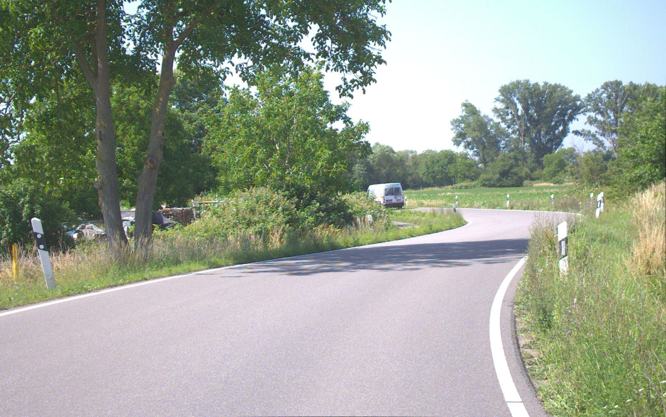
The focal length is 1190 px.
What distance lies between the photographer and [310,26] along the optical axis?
93.9ft

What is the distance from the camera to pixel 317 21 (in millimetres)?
30987

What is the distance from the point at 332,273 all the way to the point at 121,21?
9.89 metres

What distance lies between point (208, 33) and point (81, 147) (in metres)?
4.87

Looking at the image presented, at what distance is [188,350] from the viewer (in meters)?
11.0

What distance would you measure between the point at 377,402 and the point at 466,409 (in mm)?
643

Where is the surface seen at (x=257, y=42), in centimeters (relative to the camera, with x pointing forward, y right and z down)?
(3108, -191, -419)

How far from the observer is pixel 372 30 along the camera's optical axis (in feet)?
89.8

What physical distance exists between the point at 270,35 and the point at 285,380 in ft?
69.9

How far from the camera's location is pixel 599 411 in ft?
23.5

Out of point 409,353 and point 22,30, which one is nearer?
point 409,353

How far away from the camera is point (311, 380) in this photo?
31.2 ft

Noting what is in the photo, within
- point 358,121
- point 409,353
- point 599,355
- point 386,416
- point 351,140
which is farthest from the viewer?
point 358,121

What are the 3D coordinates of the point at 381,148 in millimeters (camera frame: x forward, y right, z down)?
(57080, 2425, -2641)

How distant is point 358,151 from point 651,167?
51.9 ft

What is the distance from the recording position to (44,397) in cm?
857

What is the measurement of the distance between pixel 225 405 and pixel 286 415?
56 cm

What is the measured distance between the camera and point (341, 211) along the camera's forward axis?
52931 millimetres

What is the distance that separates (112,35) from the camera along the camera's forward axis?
2639cm

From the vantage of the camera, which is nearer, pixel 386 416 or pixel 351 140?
pixel 386 416

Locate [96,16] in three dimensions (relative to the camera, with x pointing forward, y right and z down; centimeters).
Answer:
(2861, -563, -448)

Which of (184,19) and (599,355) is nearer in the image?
(599,355)

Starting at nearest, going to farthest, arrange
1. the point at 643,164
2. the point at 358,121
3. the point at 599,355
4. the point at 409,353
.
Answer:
the point at 599,355 < the point at 409,353 < the point at 358,121 < the point at 643,164
